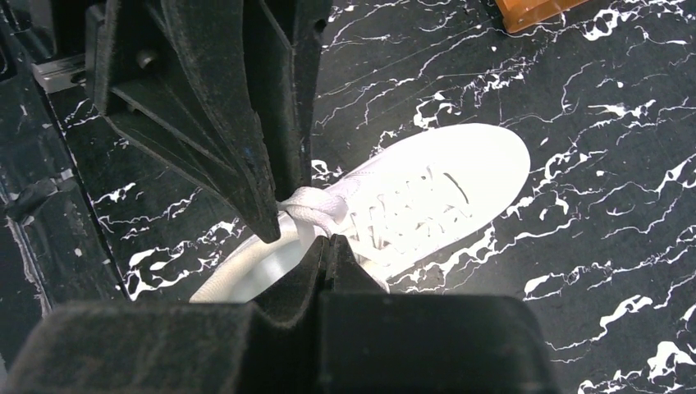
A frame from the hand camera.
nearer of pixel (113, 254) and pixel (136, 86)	Pixel (136, 86).
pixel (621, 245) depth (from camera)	12.8 in.
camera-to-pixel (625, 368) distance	12.4 in.
